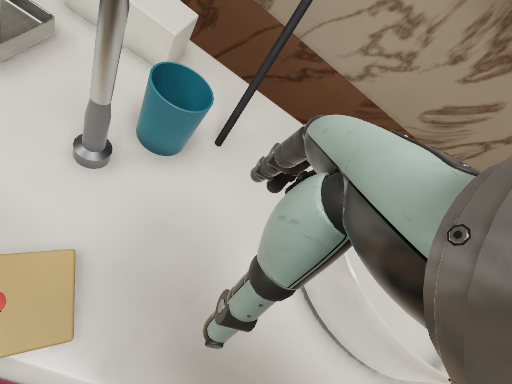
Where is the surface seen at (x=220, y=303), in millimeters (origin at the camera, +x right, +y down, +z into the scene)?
(-18, 56, 135)

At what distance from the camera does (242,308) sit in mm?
121

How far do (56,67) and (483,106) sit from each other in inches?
42.88

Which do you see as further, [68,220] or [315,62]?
[315,62]

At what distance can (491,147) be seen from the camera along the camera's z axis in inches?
35.99

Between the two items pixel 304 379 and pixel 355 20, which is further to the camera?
pixel 355 20

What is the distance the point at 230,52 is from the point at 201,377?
882 millimetres

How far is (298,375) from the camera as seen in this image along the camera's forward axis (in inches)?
16.10

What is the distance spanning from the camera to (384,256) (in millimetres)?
65

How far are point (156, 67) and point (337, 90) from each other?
67.6 cm

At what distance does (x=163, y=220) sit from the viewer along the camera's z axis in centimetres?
40.7

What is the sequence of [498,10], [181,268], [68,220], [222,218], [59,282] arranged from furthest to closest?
1. [498,10]
2. [222,218]
3. [181,268]
4. [68,220]
5. [59,282]

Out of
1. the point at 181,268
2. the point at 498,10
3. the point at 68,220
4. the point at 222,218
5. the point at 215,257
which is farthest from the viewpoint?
the point at 498,10

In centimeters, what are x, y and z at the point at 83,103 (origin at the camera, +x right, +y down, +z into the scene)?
(-27.2, -13.9, 42.5)

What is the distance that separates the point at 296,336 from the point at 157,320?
224 millimetres

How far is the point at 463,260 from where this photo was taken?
1.80 inches

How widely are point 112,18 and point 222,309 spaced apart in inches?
9.74

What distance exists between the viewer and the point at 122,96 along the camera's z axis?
1.541 ft

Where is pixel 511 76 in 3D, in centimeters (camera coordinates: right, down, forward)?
(71.0, -32.1, 74.9)

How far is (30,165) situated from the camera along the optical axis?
347 mm

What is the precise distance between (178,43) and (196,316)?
0.491 m

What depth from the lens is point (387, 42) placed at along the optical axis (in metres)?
0.761

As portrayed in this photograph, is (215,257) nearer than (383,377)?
Yes
